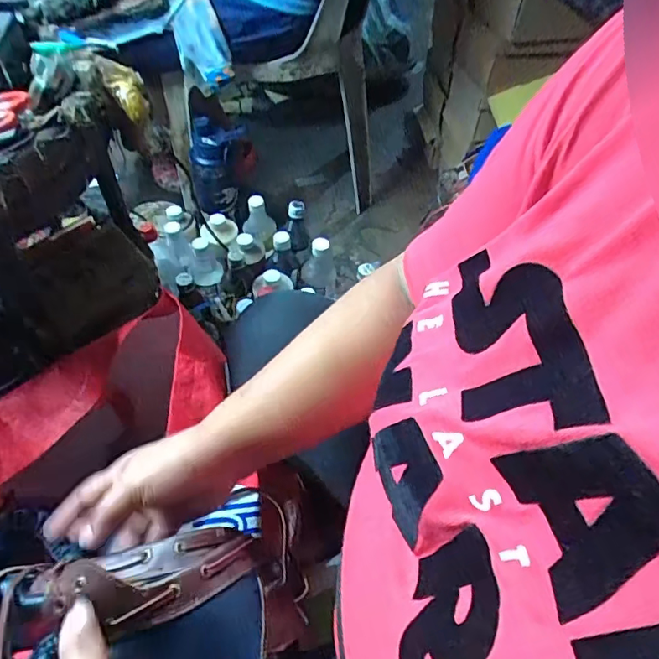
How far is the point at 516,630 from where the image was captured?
16.9cm

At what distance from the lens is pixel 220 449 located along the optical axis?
1.244ft

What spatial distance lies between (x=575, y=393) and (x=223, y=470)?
0.918ft

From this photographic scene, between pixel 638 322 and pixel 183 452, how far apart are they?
308 millimetres

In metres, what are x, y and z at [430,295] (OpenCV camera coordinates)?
(0.052, -0.017, 0.265)

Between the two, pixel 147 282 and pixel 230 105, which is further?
pixel 230 105

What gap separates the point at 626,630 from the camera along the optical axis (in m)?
0.146

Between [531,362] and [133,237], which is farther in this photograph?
[133,237]

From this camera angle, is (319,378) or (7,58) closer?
(319,378)

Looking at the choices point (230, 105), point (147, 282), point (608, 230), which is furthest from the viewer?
point (230, 105)

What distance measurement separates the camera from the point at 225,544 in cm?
37.4

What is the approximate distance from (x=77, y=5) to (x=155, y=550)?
2.845ft

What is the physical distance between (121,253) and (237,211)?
470 millimetres

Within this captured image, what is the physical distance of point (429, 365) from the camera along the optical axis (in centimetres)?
23.4

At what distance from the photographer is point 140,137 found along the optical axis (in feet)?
1.949

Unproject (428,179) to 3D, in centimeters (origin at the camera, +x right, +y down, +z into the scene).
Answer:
(26.7, -40.5, 138.3)

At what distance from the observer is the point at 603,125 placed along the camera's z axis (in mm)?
202

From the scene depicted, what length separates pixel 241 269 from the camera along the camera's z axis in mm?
928

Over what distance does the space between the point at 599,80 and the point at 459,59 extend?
1137 millimetres

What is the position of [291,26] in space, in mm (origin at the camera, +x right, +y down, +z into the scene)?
(-64, -511, 868)

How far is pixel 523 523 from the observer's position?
0.599 ft

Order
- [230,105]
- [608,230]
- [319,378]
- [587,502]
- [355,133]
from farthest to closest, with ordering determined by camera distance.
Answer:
[230,105] → [355,133] → [319,378] → [608,230] → [587,502]

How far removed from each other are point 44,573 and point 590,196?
0.417m
